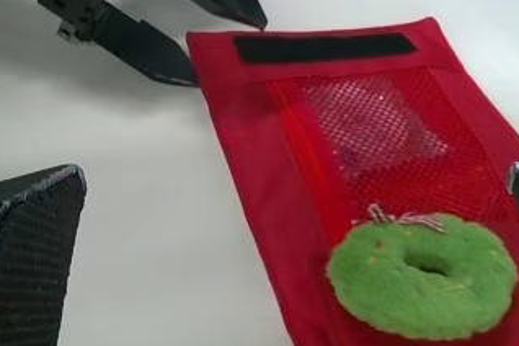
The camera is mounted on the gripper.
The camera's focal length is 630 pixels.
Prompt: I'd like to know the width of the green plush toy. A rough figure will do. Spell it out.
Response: three inches

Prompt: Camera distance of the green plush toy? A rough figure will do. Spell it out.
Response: ten inches

